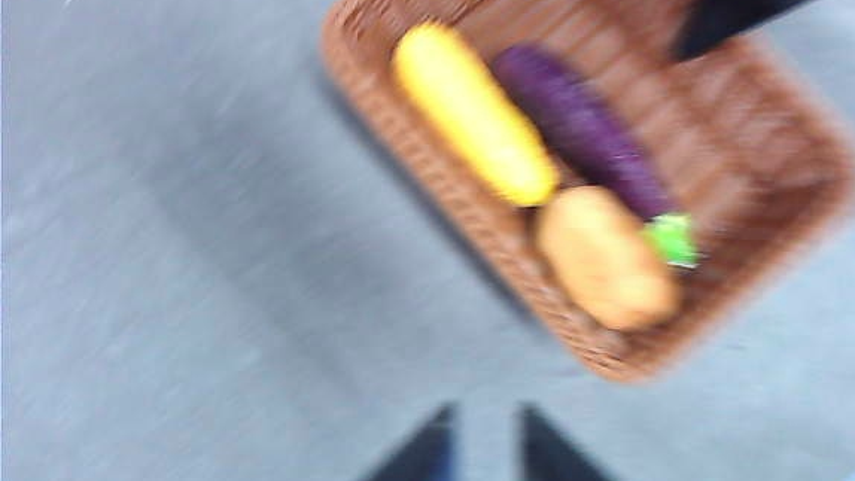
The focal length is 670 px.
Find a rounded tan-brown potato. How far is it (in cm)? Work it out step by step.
Position in the image: (606, 265)
Opposite edges: (562, 190), (645, 326)
Span in the image = √((645 − 562)² + (326 − 190)²) = 159 px
Actual span ≈ 11.2 cm
Distance = focal length × actual span / span in the image = 670 × 11.2 / 159 = 47.2 cm
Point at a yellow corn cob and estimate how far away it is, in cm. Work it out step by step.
Position in the image: (444, 78)
Opposite edges: (408, 31), (544, 201)
Span in the image = √((544 − 408)² + (201 − 31)²) = 218 px
Actual span ≈ 16.4 cm
Distance = focal length × actual span / span in the image = 670 × 16.4 / 218 = 50.4 cm
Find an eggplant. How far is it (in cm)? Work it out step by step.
Position in the image: (571, 115)
Opposite edges: (507, 49), (696, 251)
Span in the image = √((696 − 507)² + (251 − 49)²) = 277 px
Actual span ≈ 21.2 cm
Distance = focal length × actual span / span in the image = 670 × 21.2 / 277 = 51.3 cm
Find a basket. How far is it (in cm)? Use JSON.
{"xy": [749, 154], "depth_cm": 53.4}
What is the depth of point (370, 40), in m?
0.537
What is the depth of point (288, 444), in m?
0.471
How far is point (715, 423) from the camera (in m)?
0.500
